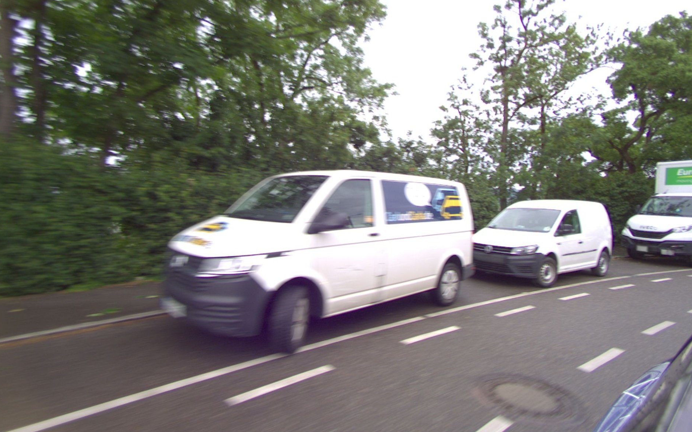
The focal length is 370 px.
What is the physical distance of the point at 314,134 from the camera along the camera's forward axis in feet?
32.3

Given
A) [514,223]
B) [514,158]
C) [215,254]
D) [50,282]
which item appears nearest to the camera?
[215,254]

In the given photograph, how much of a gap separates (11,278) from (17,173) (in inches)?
58.9

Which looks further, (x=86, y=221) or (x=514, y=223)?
(x=514, y=223)

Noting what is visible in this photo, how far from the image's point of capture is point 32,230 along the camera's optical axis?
5461mm

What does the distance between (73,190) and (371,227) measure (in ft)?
16.0

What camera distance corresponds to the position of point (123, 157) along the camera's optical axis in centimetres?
639

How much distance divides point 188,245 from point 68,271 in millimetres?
3509

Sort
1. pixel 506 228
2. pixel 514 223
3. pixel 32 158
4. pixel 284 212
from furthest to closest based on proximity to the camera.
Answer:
1. pixel 514 223
2. pixel 506 228
3. pixel 32 158
4. pixel 284 212

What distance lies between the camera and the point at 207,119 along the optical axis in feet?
25.9

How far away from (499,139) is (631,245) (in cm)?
774

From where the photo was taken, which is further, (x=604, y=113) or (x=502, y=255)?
(x=604, y=113)

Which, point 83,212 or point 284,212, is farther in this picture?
point 83,212

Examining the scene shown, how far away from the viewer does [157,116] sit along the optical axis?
709 cm

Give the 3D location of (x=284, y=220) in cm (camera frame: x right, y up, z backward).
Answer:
(-63, -5, -374)

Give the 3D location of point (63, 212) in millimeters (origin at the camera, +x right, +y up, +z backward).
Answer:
(-4425, 60, -5675)

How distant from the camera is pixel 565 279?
814 cm

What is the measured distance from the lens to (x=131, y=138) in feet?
27.6

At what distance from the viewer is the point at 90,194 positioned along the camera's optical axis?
5942 mm

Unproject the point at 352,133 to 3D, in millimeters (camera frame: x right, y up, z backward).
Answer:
(204, 2311, -10572)

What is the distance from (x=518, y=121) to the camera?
18.1 meters

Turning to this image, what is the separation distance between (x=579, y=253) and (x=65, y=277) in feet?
32.3

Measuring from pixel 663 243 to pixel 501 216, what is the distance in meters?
6.27
